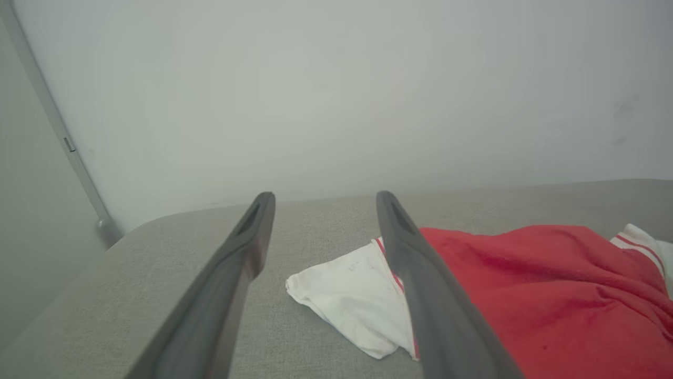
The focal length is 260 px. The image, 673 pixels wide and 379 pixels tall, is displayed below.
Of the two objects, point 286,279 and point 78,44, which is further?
point 78,44

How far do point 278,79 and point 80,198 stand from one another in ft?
1.90

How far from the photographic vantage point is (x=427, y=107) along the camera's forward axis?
1.943 ft

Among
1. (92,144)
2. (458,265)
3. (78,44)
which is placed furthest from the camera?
(92,144)

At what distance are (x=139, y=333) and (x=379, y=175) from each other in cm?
54.7

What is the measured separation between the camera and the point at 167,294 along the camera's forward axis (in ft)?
0.93

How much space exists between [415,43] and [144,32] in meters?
0.56

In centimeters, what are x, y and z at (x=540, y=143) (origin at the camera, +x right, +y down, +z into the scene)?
(52.9, -9.8, 64.1)

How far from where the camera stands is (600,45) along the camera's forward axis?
0.54 m

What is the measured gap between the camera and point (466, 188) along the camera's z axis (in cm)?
68.7

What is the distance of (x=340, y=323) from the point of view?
0.778 feet

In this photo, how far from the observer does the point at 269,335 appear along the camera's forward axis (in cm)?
23.2

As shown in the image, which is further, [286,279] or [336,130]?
[336,130]

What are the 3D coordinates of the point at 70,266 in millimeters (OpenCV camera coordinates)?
(-623, 199, 569)

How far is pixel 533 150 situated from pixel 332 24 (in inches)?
23.23

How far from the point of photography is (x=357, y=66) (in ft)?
1.81

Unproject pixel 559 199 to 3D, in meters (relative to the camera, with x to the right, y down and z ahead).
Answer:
(0.378, 0.031, 0.417)

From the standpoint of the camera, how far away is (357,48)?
1.758ft

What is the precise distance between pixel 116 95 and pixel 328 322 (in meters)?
0.67

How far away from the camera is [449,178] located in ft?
2.21

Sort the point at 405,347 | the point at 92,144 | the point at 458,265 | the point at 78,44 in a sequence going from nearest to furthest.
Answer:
1. the point at 405,347
2. the point at 458,265
3. the point at 78,44
4. the point at 92,144

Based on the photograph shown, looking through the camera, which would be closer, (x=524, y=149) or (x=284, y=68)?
(x=284, y=68)

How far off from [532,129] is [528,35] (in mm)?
221
